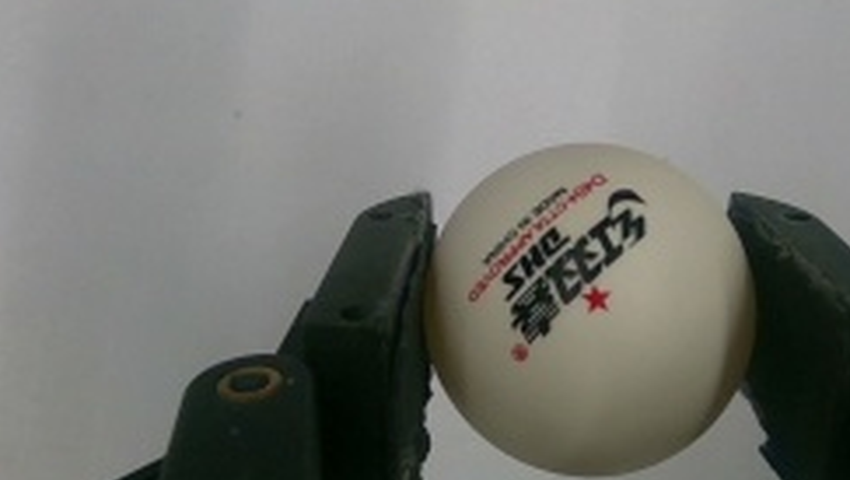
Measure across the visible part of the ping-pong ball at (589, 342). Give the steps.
Real size ≈ 3.2 cm
Edges: (589, 145), (589, 474)
Apparent size = 474 - 145 = 329 px
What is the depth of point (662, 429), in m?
0.071
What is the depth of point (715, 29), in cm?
23.1
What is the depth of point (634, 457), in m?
0.073
